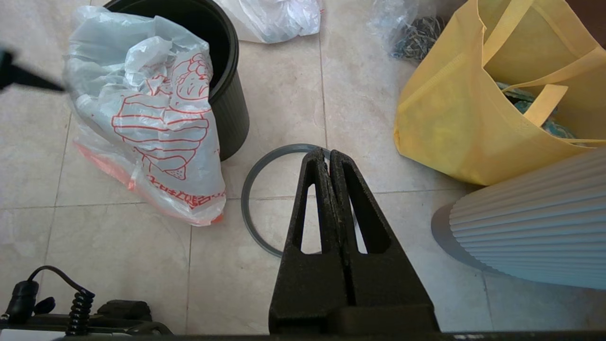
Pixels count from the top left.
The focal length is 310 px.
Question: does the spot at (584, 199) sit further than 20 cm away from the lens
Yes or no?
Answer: Yes

